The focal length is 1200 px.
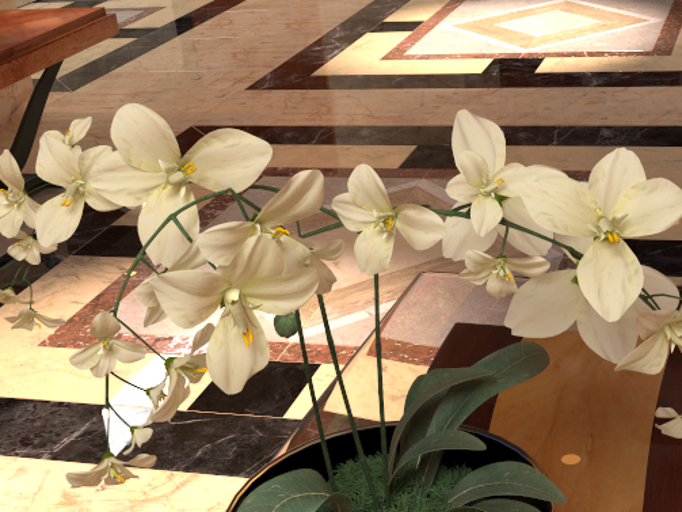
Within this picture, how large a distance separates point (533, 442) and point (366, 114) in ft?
10.8

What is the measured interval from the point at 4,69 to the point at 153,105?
1589 millimetres

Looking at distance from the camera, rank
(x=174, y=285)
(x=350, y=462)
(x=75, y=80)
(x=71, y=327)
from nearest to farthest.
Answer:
(x=174, y=285) → (x=350, y=462) → (x=71, y=327) → (x=75, y=80)

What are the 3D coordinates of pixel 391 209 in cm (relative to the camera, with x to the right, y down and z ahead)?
(4, -4, 97)

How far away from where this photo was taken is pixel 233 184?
1.01 m

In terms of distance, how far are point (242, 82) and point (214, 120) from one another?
0.58 metres

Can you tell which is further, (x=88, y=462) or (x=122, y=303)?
(x=122, y=303)

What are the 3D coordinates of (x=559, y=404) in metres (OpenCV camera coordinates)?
(0.30, 0.21, 1.67)

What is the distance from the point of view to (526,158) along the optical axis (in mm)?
4082

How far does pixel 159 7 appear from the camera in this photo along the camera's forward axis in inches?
290

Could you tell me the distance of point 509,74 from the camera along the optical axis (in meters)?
5.10

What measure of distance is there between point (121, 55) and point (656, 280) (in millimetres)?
5418

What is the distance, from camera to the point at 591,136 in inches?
166

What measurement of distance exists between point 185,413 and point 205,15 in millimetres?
4574

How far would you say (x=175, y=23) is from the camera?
6.85m

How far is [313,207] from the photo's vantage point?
3.03 ft

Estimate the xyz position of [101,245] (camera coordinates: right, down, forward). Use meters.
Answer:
(-0.74, -0.04, 3.80)

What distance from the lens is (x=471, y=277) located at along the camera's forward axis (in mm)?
993

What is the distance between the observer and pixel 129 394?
2892 mm

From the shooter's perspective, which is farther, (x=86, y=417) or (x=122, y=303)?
(x=122, y=303)

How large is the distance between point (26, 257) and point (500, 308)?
1.00 m

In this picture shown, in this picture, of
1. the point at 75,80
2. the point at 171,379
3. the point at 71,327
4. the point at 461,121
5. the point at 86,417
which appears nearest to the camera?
the point at 171,379

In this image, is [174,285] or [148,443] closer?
[174,285]
